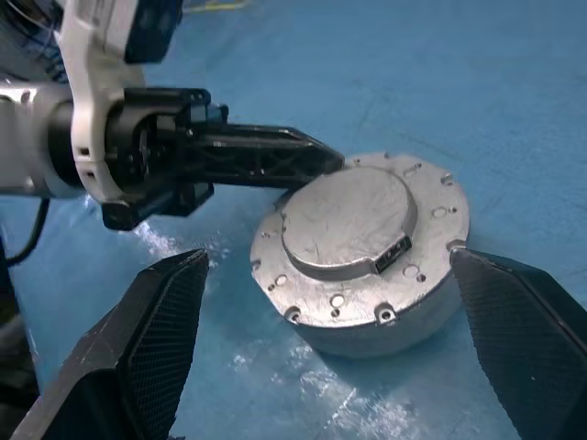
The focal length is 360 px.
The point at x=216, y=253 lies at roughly 226mm from the camera.
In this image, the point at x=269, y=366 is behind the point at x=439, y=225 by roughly 34mm.
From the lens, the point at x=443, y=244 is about 130mm away.
